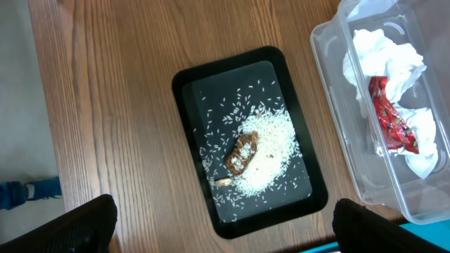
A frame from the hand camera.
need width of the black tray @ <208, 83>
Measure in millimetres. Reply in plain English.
The black tray @ <208, 83> is roughly 197 mm across.
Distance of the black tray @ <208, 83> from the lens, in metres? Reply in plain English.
The black tray @ <208, 83> appears at a camera distance of 0.397 m.
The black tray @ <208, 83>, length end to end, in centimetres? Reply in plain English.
The maximum extent of the black tray @ <208, 83> is roughly 28.7 cm.
